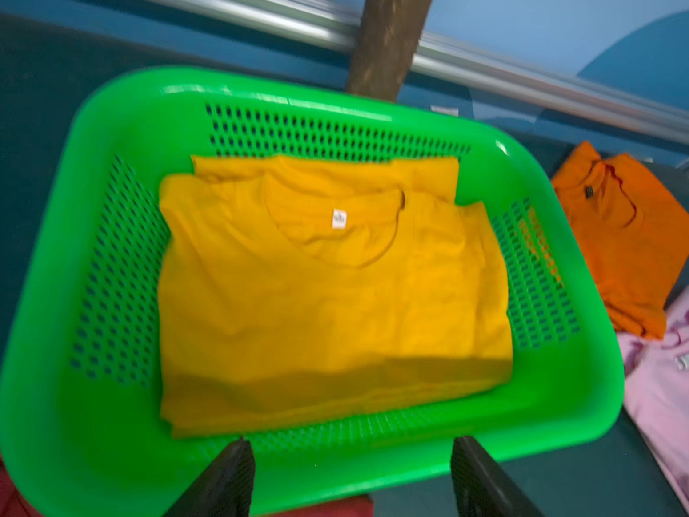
the basket at [48, 353] side-to-side offset ... Left by 135 mm
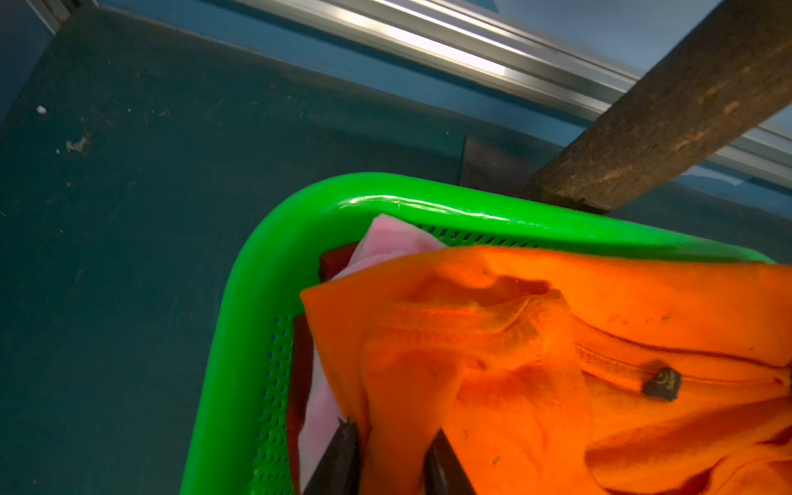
the light pink t-shirt at [394, 239] side-to-side offset ... Right by 1 mm
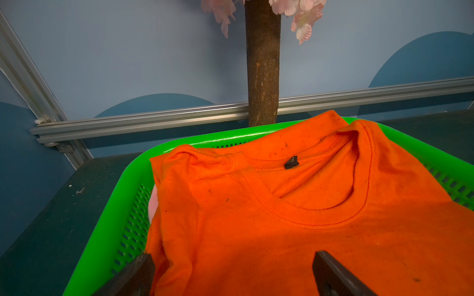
the orange shirt at [282, 231] side-to-side offset ... Right by 44 mm
